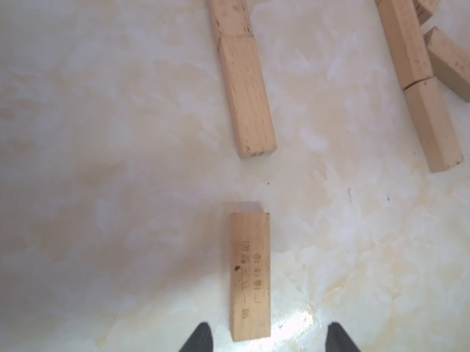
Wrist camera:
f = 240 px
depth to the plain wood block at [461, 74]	0.22 m
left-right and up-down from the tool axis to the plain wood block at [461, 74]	Right: 0.18 m and up: 0.08 m
